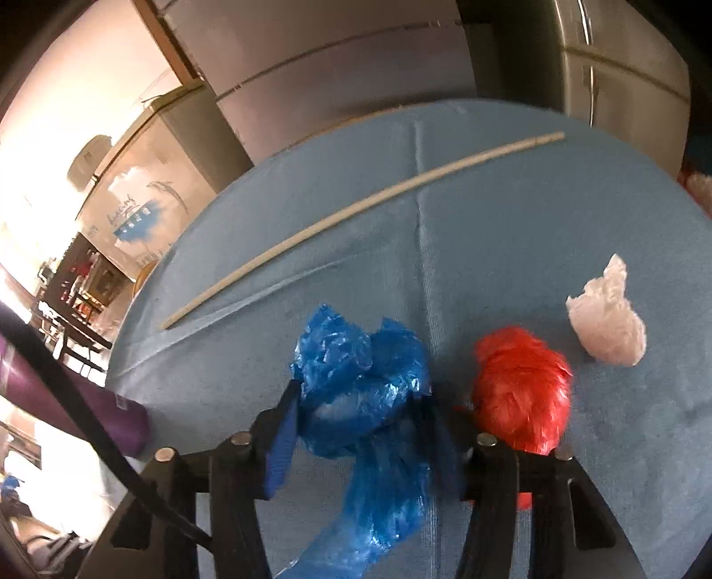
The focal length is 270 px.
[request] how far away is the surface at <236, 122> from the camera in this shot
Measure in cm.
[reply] 48.6 cm.
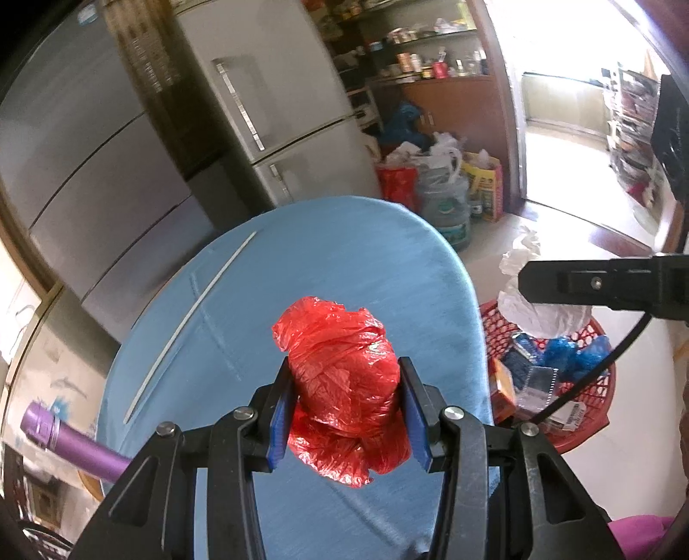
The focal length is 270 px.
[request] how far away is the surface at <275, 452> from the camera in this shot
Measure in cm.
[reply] 6.8 cm.
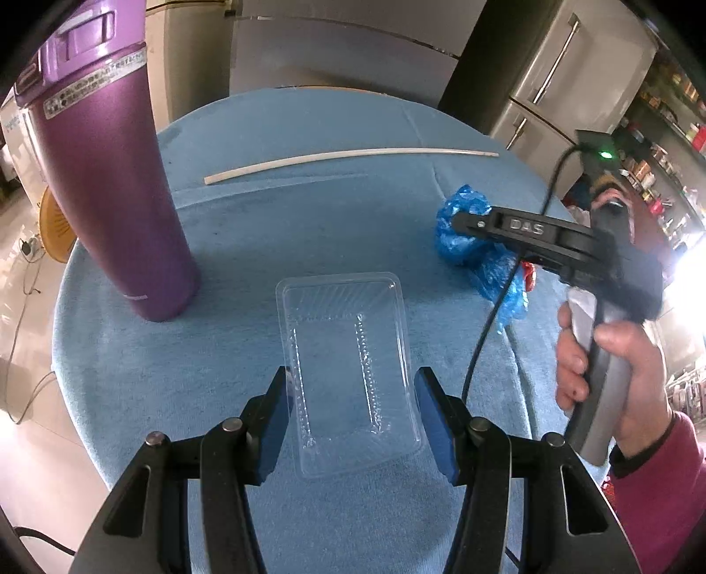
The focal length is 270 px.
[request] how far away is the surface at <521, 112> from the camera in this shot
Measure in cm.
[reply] 56.7 cm.
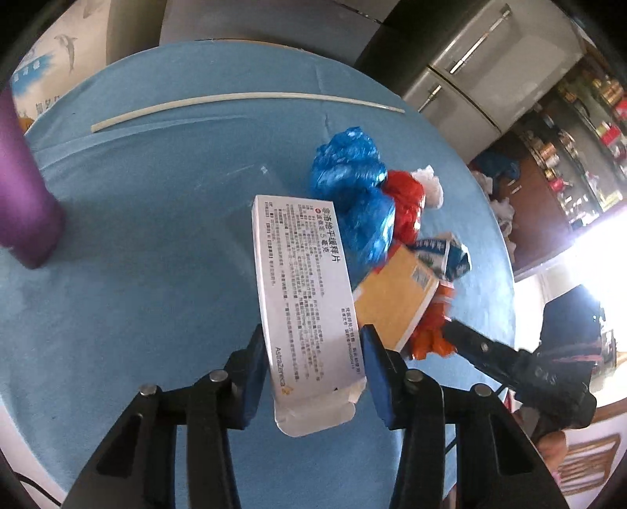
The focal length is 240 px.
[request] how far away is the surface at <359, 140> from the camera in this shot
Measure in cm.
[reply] 16.1 cm.
